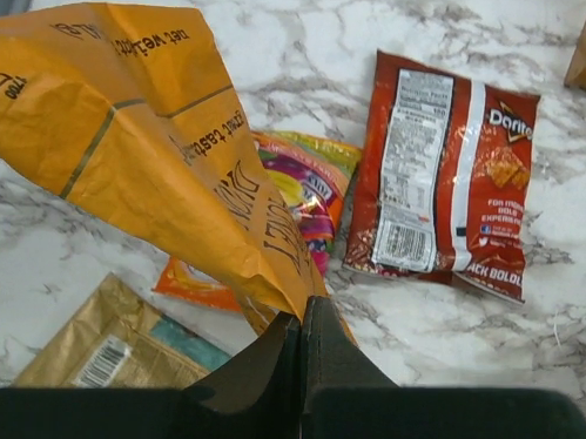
I'm trying to figure out if the pink packet at 307,191 or the orange chip bag at 125,126 is closer to the camera. Which? -> the orange chip bag
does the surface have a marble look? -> yes, it's marbled
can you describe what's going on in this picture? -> a black gripper is holding up an orange-yellow bag with dark printing on it. below it, several other snack-style packets are lying on a white and grey marbled surface.
What's the range from the camera to the spot at pixel 9,211 (mm)? -> 400 millimetres
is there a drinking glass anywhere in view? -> no, there isn't one
Quick check: how far is the pink packet at 307,191 from the orange chip bag at 125,126 (mm)? -> 285 millimetres
